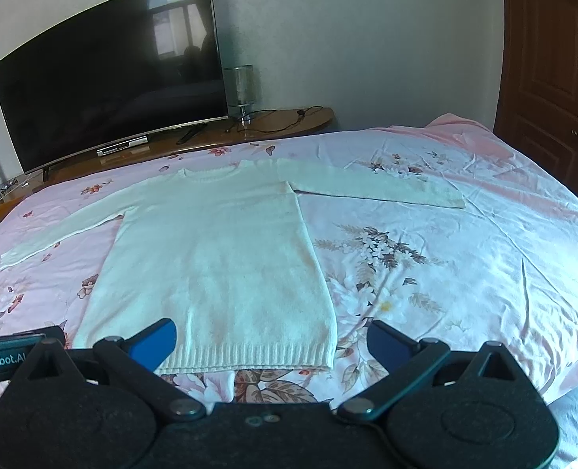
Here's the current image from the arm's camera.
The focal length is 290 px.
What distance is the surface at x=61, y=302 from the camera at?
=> 14.7 inches.
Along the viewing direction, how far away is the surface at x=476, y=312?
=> 13.2 inches.
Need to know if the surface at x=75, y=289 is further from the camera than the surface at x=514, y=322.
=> Yes.
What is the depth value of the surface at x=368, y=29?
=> 48.3 inches.
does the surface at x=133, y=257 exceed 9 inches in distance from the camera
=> Yes.
